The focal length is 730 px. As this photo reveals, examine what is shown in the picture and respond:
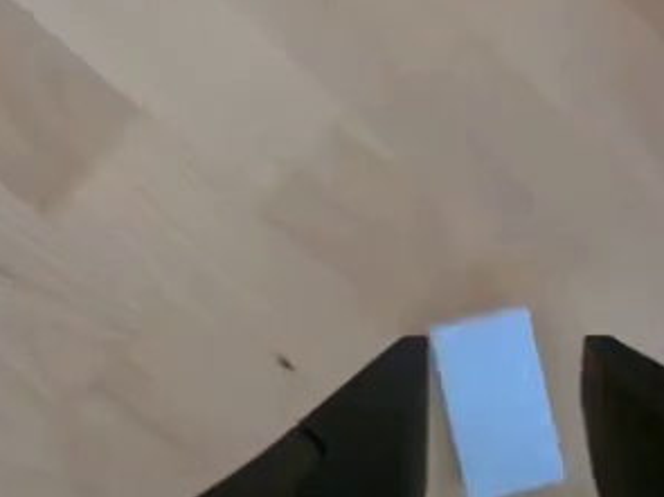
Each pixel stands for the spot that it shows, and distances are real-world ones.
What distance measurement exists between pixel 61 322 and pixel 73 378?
0.063 ft

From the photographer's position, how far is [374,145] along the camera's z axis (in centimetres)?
25.3

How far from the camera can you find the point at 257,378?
0.26 meters

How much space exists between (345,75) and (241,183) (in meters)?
0.05

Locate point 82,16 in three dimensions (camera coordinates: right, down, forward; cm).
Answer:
(-8.1, -7.6, 25.2)

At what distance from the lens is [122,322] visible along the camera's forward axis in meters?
0.26

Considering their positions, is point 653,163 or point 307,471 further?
point 653,163

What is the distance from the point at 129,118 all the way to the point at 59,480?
124 mm

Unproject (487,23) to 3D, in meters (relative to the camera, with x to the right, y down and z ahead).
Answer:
(0.055, -0.079, 0.250)

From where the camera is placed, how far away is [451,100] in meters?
0.25

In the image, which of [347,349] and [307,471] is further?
[347,349]

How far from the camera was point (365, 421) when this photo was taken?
76 mm

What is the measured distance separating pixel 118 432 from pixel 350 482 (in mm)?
212

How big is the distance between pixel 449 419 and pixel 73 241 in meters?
0.14

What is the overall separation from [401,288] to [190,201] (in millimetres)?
78

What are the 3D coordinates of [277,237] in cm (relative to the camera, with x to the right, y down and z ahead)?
(-1.7, -0.4, 25.5)

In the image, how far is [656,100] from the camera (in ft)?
0.82

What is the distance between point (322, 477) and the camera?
0.07 metres

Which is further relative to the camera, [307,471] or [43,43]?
[43,43]

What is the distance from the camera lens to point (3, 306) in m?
0.26

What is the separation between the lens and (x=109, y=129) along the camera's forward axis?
254 millimetres
